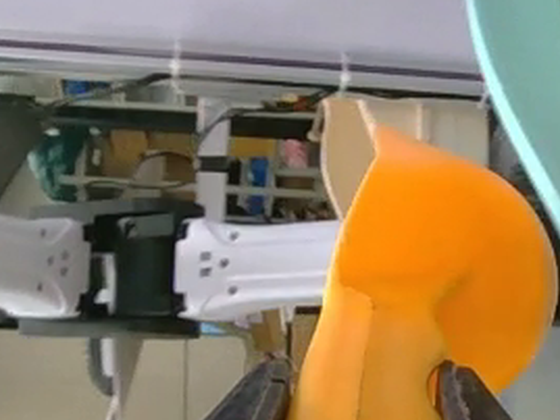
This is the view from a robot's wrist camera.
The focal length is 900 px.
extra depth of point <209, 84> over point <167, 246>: 272 millimeters
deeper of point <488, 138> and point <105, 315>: point <488, 138>
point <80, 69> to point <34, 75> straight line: 71 millimeters
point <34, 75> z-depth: 908 millimeters
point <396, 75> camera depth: 890 millimeters
